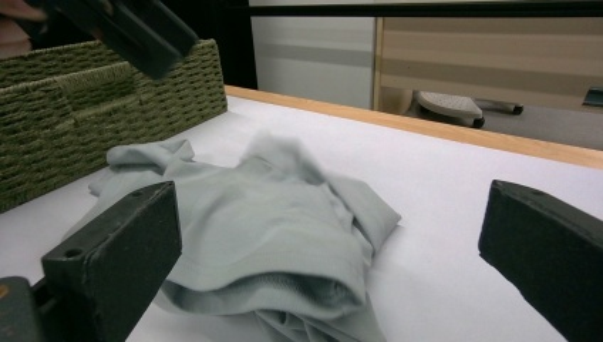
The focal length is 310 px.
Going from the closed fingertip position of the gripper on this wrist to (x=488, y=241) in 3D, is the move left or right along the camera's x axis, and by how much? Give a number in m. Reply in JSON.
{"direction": "right", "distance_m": 0.047}

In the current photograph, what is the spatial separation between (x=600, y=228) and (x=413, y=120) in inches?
18.74

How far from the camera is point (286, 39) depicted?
163.2cm

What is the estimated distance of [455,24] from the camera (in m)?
1.222

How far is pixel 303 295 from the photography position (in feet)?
0.526

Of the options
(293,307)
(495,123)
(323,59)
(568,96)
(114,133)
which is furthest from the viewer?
(495,123)

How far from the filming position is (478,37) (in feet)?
3.944

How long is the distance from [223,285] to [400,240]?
159 mm

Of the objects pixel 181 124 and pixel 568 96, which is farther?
pixel 568 96

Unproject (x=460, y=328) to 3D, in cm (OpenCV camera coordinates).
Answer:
(10.0, 9.9, 19.3)

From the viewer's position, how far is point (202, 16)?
1383mm

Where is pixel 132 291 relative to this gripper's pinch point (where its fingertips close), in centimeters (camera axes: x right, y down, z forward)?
(-4.5, 1.9, -4.6)

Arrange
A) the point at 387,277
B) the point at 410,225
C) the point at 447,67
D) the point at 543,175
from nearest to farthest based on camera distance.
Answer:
the point at 387,277
the point at 410,225
the point at 543,175
the point at 447,67

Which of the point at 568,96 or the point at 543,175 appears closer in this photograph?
the point at 543,175

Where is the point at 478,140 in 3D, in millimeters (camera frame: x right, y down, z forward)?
(256, -44, 443)

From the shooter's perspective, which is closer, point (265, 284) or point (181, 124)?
point (265, 284)

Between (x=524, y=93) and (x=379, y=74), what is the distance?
1.977 feet

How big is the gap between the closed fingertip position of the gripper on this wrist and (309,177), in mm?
175

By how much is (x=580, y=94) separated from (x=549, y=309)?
144.0 centimetres

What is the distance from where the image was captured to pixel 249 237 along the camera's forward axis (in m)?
0.195

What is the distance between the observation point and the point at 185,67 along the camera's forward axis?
463 millimetres

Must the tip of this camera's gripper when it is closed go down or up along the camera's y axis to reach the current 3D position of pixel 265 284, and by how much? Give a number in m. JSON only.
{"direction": "down", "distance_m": 0.053}

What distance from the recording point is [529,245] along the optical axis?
0.078 m

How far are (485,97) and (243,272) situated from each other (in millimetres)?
1444

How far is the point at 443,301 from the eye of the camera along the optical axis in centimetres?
21.0

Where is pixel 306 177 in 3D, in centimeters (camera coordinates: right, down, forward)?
(0.5, 0.6, 28.8)

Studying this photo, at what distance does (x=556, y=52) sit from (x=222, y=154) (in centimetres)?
128.1
